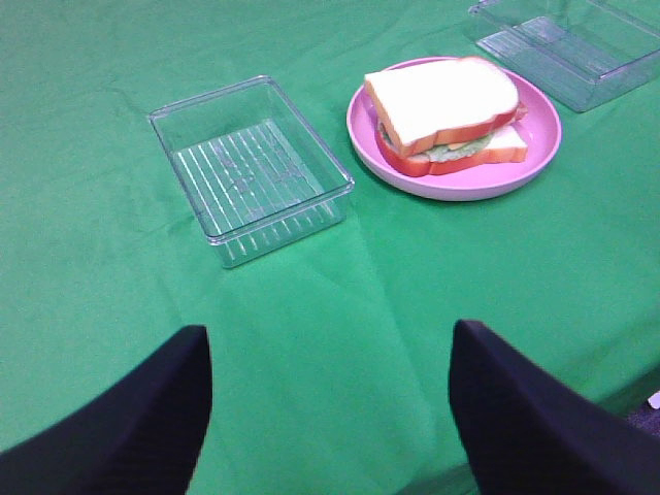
| estimated depth of the point at (102, 358) | 0.39 m |
| the point at (632, 244) distance from lens | 0.44 m |
| the point at (188, 396) z-depth | 0.10 m |
| the point at (251, 160) depth value | 0.53 m |
